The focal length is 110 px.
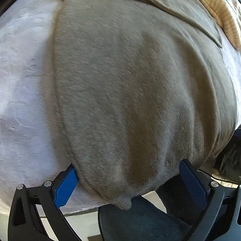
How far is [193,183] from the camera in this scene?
0.216ft

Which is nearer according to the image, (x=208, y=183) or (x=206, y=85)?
(x=208, y=183)

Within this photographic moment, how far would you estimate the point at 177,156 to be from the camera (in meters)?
0.129

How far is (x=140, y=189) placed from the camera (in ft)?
0.381

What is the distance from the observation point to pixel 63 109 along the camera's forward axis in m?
0.096

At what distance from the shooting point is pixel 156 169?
0.115m

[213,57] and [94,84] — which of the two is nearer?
[94,84]

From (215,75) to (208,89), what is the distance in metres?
0.065

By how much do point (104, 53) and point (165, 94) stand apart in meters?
0.079

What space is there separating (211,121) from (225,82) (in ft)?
0.468

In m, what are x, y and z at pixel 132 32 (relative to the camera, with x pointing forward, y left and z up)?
(0.110, -0.012, 0.109)

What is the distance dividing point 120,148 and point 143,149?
25 mm

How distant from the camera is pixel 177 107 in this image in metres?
0.122

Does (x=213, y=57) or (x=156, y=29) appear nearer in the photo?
(x=156, y=29)

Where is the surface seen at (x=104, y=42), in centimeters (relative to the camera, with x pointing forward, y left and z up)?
(10.1, 1.9, 8.3)

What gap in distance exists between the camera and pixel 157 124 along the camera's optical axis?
0.117 m

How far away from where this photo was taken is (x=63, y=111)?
0.096m
